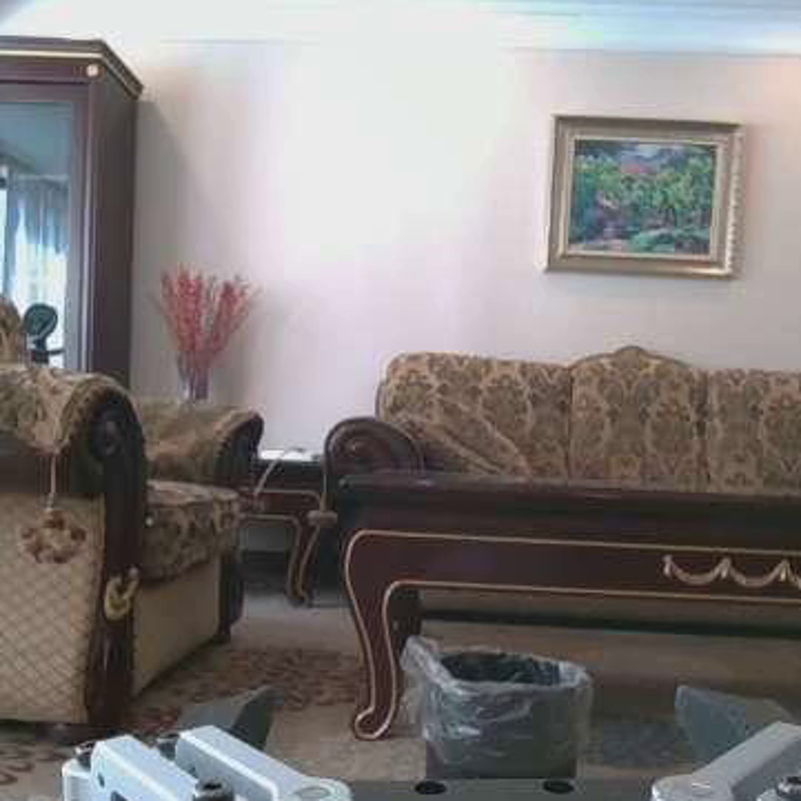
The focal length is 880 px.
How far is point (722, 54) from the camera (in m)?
3.597
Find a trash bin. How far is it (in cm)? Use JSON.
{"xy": [493, 713], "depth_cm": 113.1}
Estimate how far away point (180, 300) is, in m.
3.508
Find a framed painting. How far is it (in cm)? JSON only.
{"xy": [644, 194], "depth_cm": 363.2}
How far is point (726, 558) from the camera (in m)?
1.634
